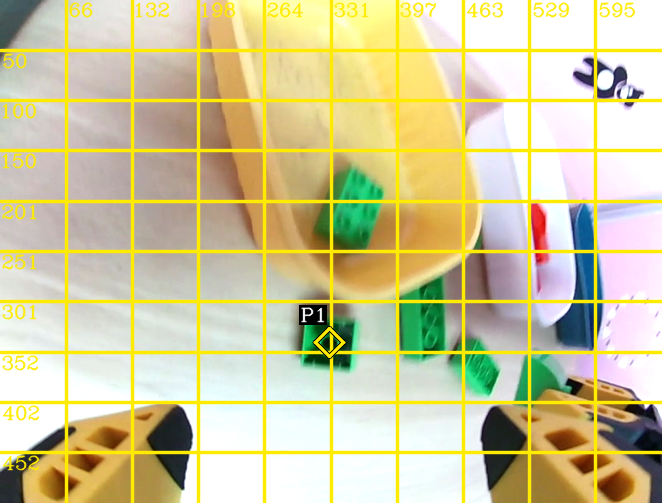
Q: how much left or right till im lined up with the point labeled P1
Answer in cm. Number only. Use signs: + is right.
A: -0.5
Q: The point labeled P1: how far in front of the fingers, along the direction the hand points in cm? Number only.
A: 10.4
